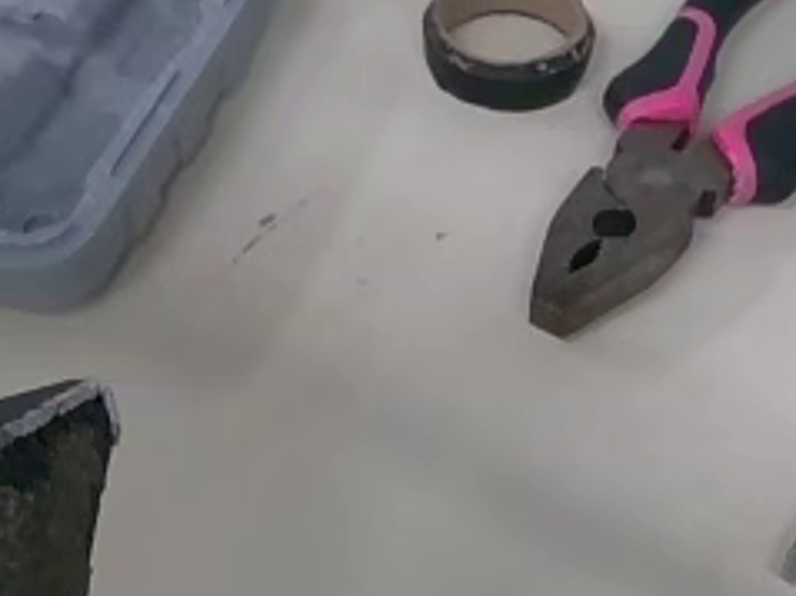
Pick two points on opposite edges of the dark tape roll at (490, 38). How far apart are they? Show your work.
True size ≈ 4.2 cm
Endpoints: (424, 38), (594, 38)
Size in the image = 594 − 424 = 170 px
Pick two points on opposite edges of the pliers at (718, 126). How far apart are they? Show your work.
True size ≈ 4.8 cm
Endpoints: (643, 56), (791, 195)
Size in the image = √((791 − 643)² + (195 − 56)²) = 203 px
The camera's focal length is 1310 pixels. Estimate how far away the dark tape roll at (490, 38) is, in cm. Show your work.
Distance = focal length × true size / size in the image = 1310 × 4.2 / 170 = 32.4 cm
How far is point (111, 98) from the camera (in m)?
0.305
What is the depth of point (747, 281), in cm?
27.9
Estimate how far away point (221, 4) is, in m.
0.312
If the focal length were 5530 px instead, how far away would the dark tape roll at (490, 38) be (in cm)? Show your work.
Distance = focal length × true size / size in the image = 5530 × 4.2 / 170 = 136.6 cm
